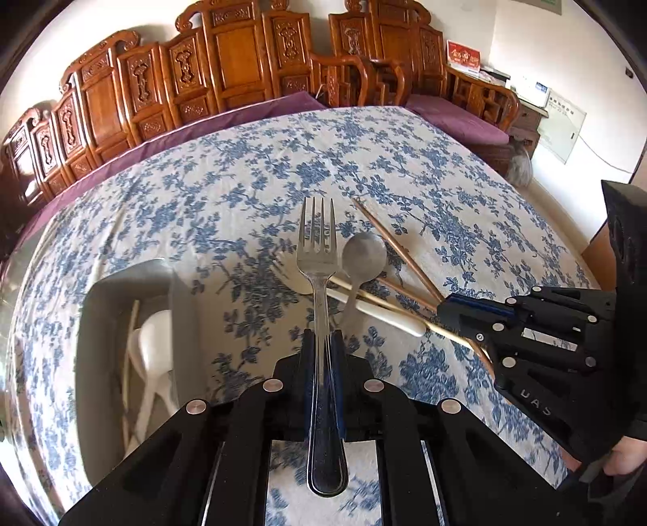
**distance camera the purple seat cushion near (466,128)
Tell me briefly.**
Roughly 72.0 centimetres from the viewpoint.

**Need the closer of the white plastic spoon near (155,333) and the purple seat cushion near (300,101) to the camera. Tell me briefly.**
The white plastic spoon, it seems.

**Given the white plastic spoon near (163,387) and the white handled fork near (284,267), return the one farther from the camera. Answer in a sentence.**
The white handled fork lies farther out.

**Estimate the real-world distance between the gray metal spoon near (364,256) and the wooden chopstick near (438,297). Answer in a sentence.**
That's roughly 8.3 centimetres.

